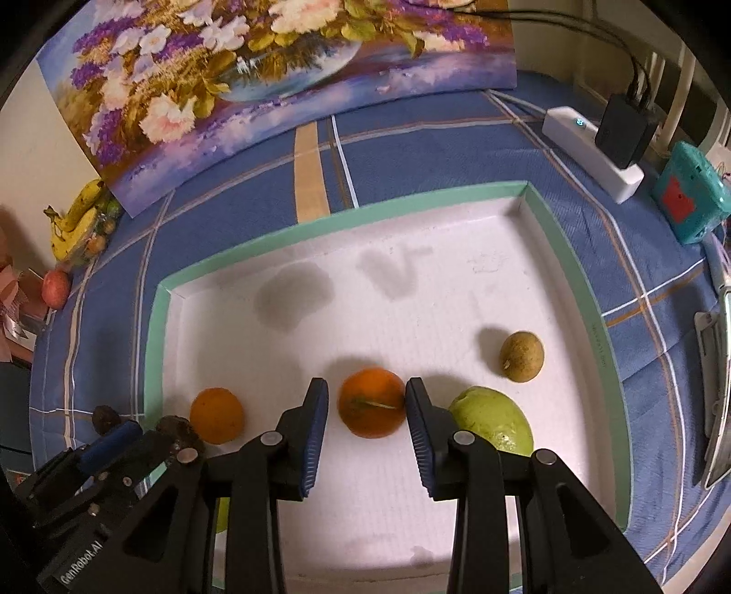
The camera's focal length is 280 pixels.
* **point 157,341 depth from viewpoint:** 6.9 inches
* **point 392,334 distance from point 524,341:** 2.9 inches
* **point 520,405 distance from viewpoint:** 5.2 inches
